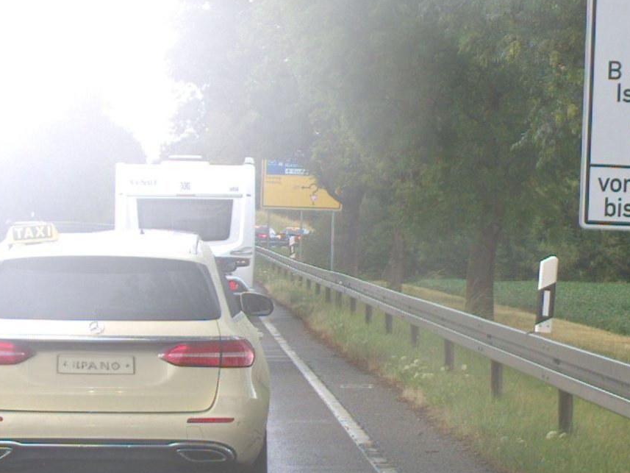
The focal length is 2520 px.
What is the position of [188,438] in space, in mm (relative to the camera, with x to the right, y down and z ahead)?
(-639, 1010, 12695)

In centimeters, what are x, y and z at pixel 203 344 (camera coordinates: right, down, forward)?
(-57, 55, 1280)

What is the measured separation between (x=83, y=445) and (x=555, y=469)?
10.7 ft

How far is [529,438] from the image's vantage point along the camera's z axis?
17006 mm

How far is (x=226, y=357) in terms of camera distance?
1284 centimetres

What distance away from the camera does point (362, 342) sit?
31.9m

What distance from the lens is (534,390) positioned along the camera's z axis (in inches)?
867

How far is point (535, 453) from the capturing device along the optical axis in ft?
51.6

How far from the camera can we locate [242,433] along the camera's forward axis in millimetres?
12733

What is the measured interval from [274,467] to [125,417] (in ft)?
3.05

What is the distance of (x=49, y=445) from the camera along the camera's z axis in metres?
12.6

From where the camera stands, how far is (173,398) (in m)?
12.8

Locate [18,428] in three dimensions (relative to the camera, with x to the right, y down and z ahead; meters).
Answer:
(-1.50, 0.96, 12.67)

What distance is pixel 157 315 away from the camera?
12861mm

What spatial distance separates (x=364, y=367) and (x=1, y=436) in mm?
14725

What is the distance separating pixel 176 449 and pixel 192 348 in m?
0.52
